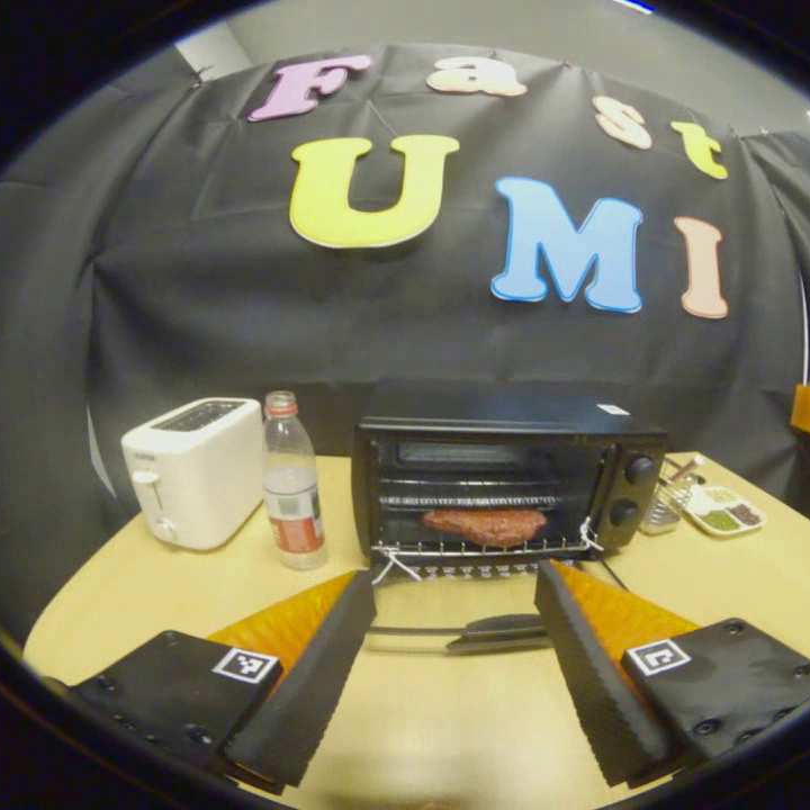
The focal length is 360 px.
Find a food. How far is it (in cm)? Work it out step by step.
Location: (494, 527)
Edge pixels: (427, 527), (539, 529)
Apparent size = sqrt((539 - 427)^2 + (529 - 527)^2) = 112 px
Real size: about 12.4 cm
Depth = focal length * real size / apparent size = 360 * 12.4 / 112 = 39.9 cm
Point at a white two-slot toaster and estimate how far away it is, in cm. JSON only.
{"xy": [195, 451], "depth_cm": 33.9}
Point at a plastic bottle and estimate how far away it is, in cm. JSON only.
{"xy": [289, 474], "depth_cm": 34.0}
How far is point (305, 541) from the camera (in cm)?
36.8
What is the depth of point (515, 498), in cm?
49.1
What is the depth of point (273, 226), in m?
0.559
